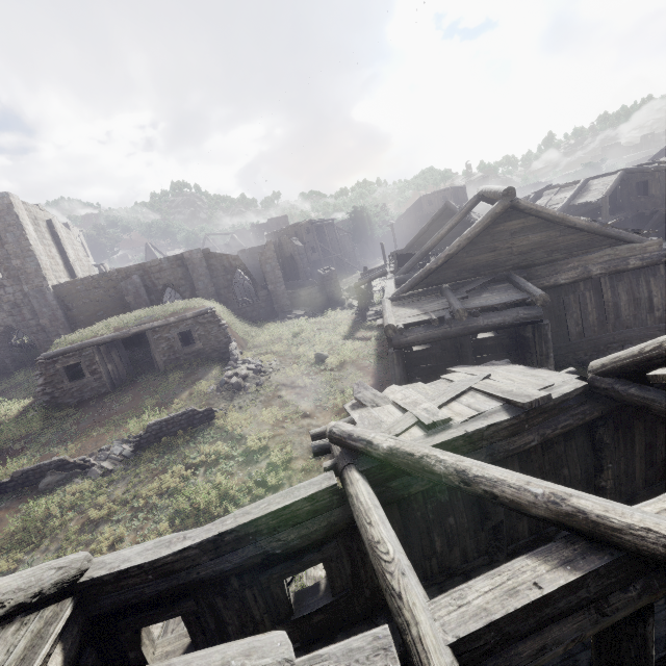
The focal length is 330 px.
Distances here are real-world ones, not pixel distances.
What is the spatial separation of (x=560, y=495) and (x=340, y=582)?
4.03 m

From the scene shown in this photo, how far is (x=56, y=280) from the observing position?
79.5 feet

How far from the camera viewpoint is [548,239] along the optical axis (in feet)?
37.1

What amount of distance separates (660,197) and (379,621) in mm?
30448

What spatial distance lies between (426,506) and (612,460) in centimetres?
370

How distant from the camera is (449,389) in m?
7.16

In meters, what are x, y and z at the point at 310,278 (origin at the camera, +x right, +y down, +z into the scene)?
(-2.36, -5.76, 35.12)

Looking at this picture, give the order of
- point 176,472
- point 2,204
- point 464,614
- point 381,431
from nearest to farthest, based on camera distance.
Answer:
point 464,614, point 381,431, point 176,472, point 2,204

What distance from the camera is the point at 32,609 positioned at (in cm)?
443

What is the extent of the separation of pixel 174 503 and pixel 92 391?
1035 centimetres

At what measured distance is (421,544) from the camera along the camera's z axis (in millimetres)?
6035

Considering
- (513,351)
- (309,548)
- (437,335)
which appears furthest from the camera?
(513,351)

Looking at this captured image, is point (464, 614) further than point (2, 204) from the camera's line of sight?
No

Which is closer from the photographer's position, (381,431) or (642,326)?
(381,431)

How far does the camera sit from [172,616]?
5219mm

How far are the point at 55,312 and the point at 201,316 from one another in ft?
40.7

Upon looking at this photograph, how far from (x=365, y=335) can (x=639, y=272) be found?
480 inches

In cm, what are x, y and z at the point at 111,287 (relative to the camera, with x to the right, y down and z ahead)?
(-1572, -322, 2367)

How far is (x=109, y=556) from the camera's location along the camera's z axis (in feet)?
16.7

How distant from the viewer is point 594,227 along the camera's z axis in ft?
35.8

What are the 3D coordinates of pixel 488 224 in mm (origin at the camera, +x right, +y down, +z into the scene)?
(5252, -3671, 11242)

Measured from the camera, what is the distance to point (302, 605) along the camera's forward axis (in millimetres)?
5824
